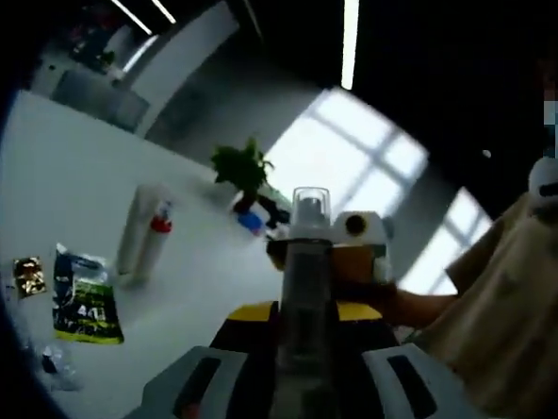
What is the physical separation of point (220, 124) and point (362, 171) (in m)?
2.001

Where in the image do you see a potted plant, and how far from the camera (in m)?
[241,169], 1.037 m

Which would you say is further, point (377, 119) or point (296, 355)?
point (377, 119)

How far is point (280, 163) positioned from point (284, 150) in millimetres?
175

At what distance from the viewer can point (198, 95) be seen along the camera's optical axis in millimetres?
2637

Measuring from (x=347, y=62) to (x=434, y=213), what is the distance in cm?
208.2

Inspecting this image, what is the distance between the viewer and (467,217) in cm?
181.8

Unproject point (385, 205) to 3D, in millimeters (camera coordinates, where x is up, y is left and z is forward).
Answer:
(58, -1261, 2131)

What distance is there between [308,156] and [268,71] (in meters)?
1.533

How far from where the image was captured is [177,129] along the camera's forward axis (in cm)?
267.7

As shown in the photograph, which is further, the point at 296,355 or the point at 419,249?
the point at 419,249

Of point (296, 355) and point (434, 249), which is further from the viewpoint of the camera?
point (434, 249)

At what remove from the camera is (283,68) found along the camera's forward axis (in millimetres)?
2442

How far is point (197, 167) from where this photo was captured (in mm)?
1374

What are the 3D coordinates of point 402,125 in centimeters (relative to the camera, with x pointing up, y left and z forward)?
(112.8, -160.6, 210.9)

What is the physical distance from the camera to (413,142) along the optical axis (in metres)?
2.071

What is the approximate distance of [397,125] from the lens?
2128 millimetres

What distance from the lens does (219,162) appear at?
1.025 meters
